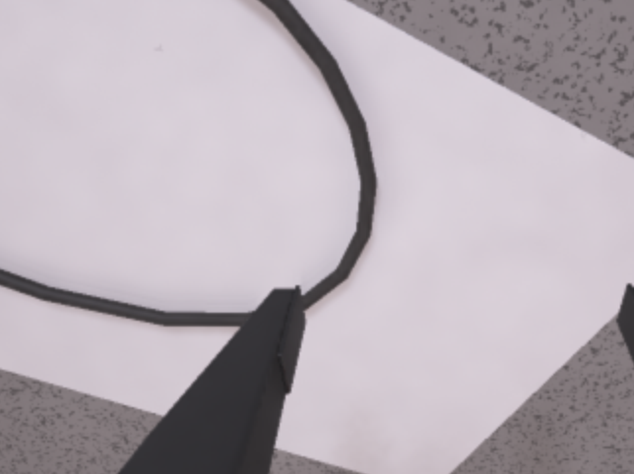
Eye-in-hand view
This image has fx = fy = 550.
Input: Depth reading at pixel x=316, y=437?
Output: 29.2cm
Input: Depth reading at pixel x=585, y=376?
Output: 24.0cm
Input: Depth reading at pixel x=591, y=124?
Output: 16.8cm
